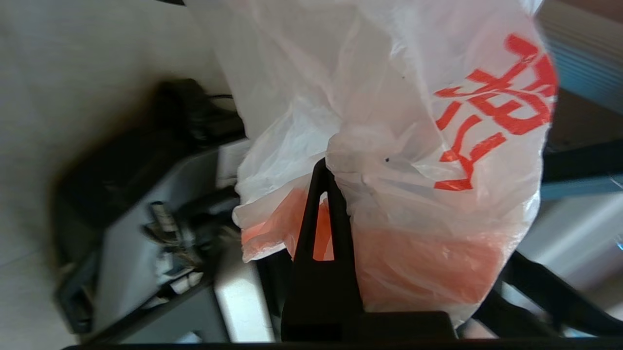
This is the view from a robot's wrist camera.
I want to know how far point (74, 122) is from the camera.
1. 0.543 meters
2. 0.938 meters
1
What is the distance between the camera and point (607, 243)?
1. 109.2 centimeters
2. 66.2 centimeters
2
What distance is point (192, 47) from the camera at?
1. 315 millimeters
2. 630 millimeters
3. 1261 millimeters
2
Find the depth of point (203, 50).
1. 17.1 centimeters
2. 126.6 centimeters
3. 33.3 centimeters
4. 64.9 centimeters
4
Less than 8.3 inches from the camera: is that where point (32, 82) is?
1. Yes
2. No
2
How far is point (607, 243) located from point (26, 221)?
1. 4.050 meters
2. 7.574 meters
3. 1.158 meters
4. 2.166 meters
3
